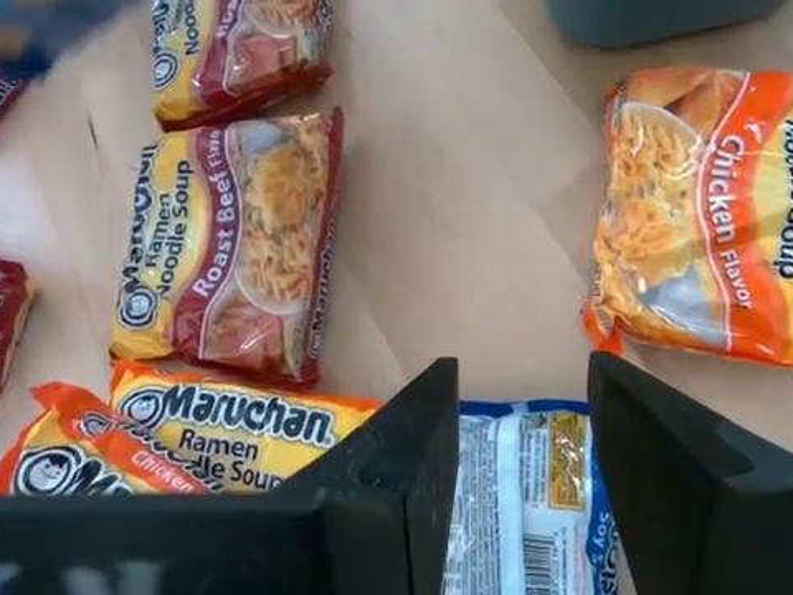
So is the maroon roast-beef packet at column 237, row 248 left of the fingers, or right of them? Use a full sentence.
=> To grasp the maroon roast-beef packet at column 237, row 248, the jaws have to slide left.
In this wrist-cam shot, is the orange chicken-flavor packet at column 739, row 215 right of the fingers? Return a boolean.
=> true
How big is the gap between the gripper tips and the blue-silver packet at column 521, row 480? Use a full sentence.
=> Right now, the blue-silver packet at column 521, row 480 is 10.4 centimetres from the gripper tips.
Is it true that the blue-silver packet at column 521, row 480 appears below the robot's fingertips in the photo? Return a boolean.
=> True.
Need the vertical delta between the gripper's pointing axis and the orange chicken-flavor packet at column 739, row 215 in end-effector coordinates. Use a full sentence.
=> The TCP, moving up or down in the tool frame to center on the orange chicken-flavor packet at column 739, row 215, needs to go 1.4 centimetres up.
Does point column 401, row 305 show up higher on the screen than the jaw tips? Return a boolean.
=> True.
